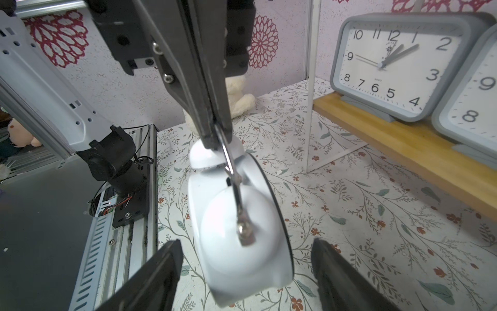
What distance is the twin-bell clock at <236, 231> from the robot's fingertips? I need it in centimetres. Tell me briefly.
Measured from the fingertips, the twin-bell clock at <236, 231> is 2.5 centimetres away.
